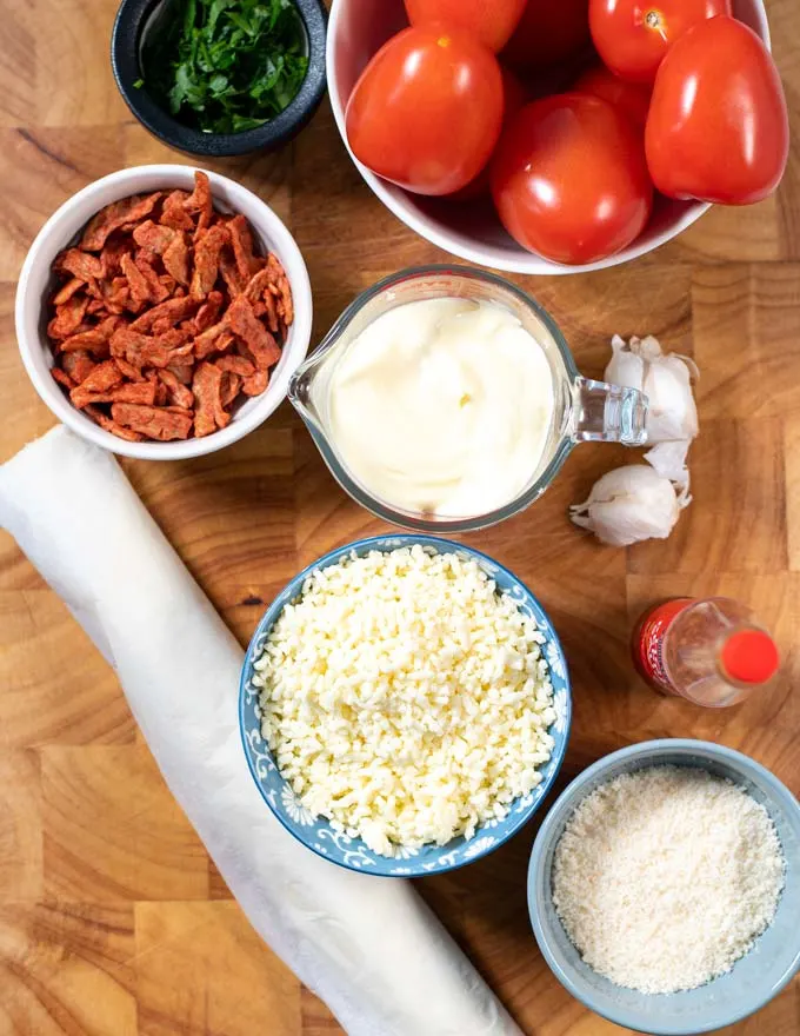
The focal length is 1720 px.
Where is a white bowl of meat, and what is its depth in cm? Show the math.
Position in the image: (164, 311)
Opposite edges: (44, 400), (281, 224)
Span in the image = √((281 - 44)² + (400 - 224)²) = 295 px
Physical span ≈ 11.0 cm
Distance from the camera = focal length × physical span / span in the image = 1720 × 11.0 / 295 = 64.1 cm
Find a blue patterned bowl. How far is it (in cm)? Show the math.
Position in the image: (354, 845)
Opposite edges: (307, 845), (521, 584)
Span in the image = √((521 - 307)² + (845 - 584)²) = 338 px
Physical span ≈ 12.4 cm
Distance from the camera = focal length × physical span / span in the image = 1720 × 12.4 / 338 = 63.1 cm
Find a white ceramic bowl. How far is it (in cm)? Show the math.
Position in the image: (67, 233)
Opposite edges: (18, 290), (310, 318)
Span in the image = √((310 - 18)² + (318 - 290)²) = 293 px
Physical span ≈ 10.8 cm
Distance from the camera = focal length × physical span / span in the image = 1720 × 10.8 / 293 = 63.4 cm
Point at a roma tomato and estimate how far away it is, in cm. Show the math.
Position in the image: (718, 117)
Opposite edges: (715, 199), (720, 18)
Span in the image = √((720 - 715)² + (199 - 18)²) = 181 px
Physical span ≈ 5.6 cm
Distance from the camera = focal length × physical span / span in the image = 1720 × 5.6 / 181 = 53.2 cm
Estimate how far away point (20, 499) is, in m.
0.67
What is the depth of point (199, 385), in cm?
64.0
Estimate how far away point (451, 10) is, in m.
0.54
